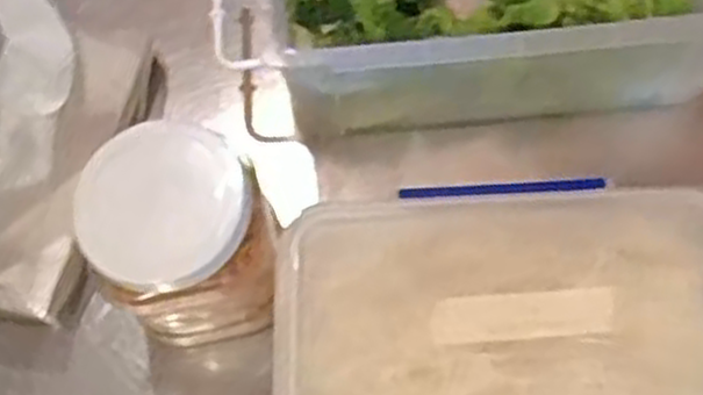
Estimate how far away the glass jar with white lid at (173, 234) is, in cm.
51.7
